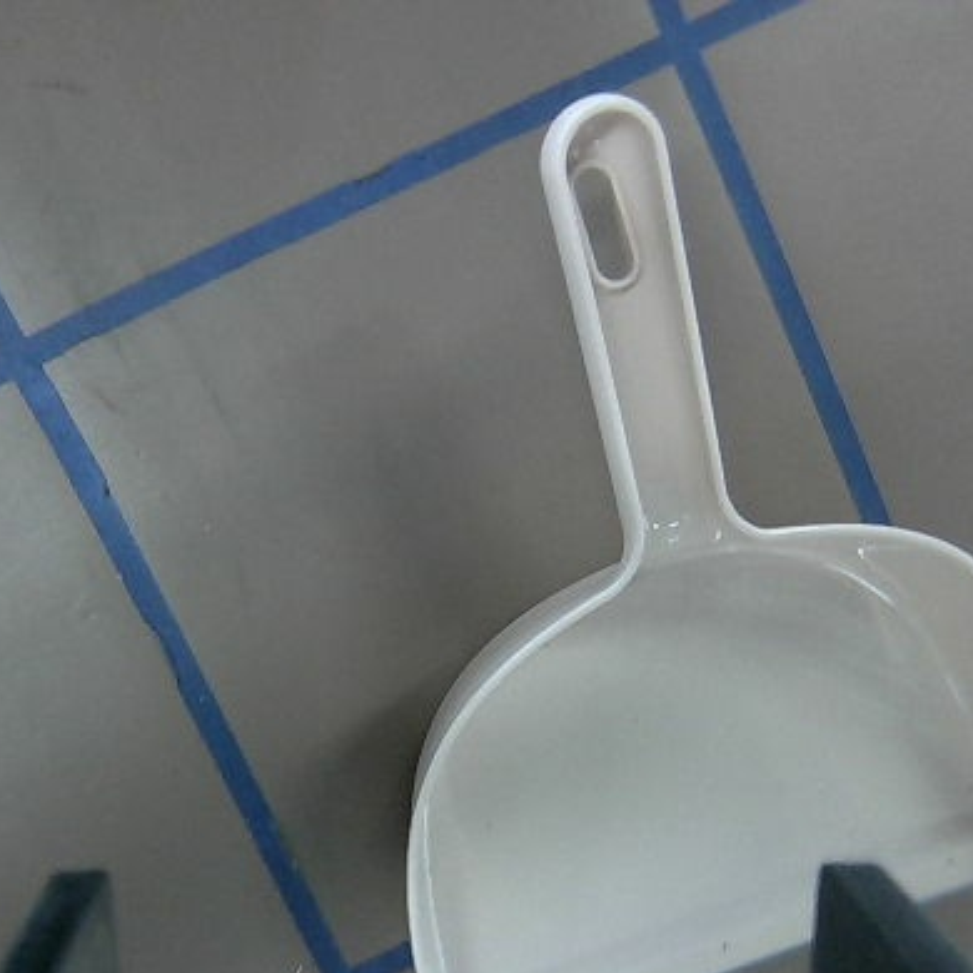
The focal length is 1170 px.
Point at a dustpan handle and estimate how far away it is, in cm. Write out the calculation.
Pixel: (605, 160)
Opposite edges: (591, 98), (682, 550)
Span in pixels = sqrt((682 - 591)**2 + (550 - 98)**2) = 461 px
Physical span ~ 14.1 cm
Distance from the camera = focal length * physical span / span in pixels = 1170 * 14.1 / 461 = 35.8 cm
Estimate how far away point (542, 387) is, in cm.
39.1
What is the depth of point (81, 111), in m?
0.367
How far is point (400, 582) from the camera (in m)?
0.395
